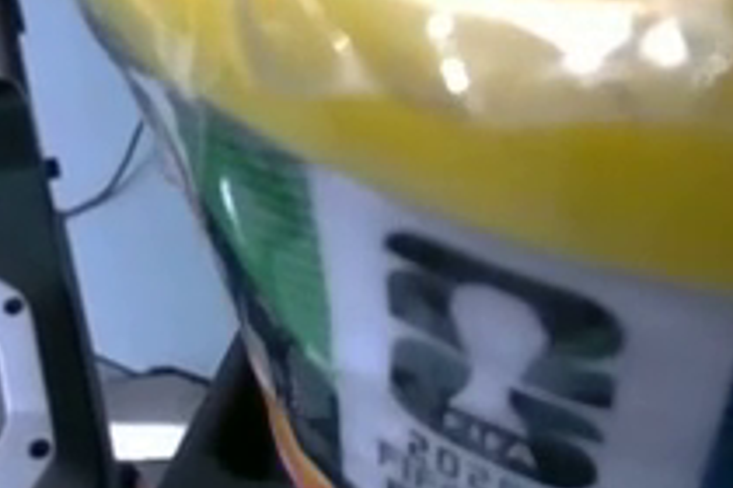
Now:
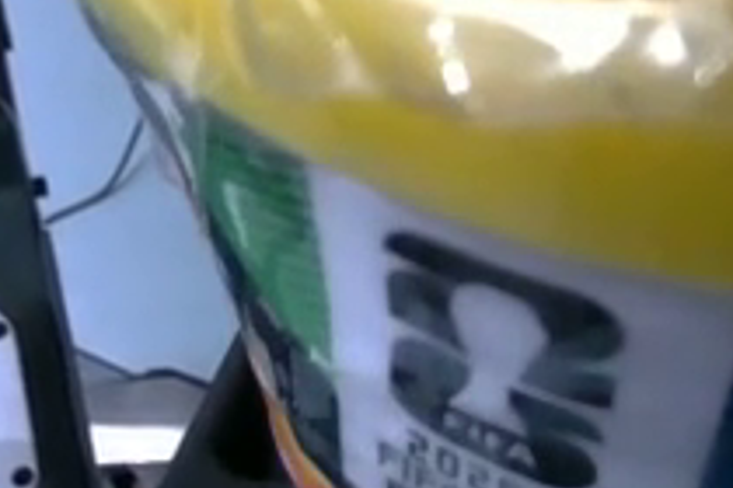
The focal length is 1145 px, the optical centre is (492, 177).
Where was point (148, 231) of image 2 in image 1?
[149, 233]
